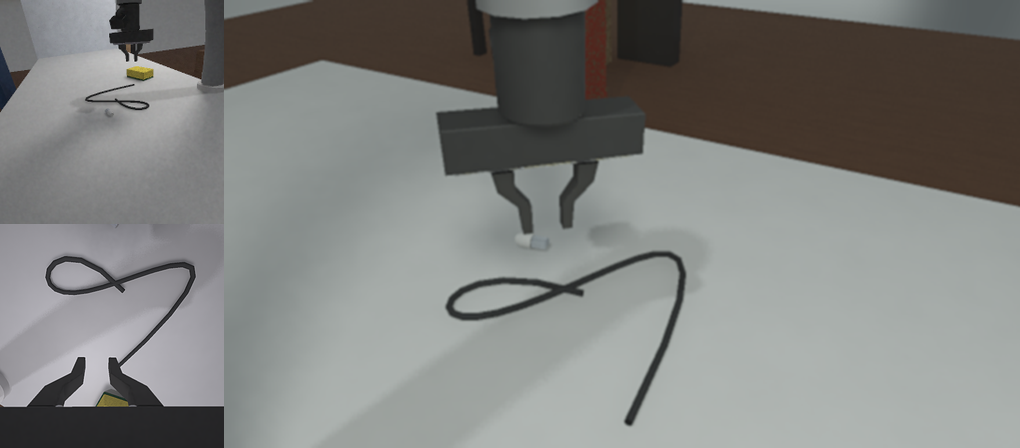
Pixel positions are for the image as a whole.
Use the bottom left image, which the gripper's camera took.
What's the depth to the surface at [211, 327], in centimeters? 23.9cm.
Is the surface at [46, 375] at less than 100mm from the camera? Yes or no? No.
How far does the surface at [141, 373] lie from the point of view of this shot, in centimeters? 26.6cm.
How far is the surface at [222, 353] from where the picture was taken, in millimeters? 262mm.
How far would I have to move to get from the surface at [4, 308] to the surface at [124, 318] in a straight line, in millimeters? 201mm.
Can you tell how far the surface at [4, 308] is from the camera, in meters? 0.197m.
